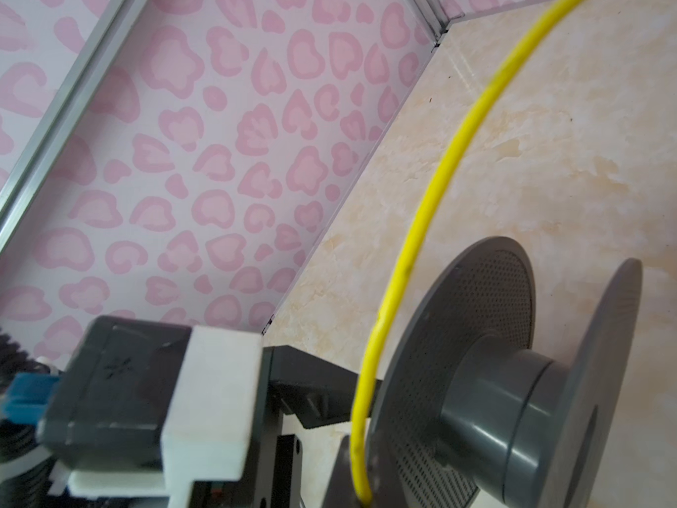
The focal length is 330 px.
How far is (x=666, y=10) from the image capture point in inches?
12.87

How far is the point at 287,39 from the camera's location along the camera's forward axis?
0.58 m

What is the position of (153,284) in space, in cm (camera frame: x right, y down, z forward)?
(-32.5, 5.2, 61.4)

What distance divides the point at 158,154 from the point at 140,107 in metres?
0.07

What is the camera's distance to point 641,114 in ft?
0.99

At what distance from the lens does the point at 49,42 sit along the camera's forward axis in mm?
464

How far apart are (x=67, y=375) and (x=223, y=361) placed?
33 millimetres

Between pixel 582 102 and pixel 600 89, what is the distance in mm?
19

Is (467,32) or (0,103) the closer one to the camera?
(0,103)

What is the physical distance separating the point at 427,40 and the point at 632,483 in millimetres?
734

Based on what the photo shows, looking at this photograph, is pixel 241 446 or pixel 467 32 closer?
pixel 241 446

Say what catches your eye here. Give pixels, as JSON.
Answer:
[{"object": "cable", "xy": [424, 212]}]

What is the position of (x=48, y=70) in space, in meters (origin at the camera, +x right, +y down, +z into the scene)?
(-0.377, -0.224, 0.472)

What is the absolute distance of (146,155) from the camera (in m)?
0.55

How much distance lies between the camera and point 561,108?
1.215 feet

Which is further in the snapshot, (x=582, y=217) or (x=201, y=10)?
(x=201, y=10)

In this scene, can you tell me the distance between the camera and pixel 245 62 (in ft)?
1.85

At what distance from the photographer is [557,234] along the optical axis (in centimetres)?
31.5
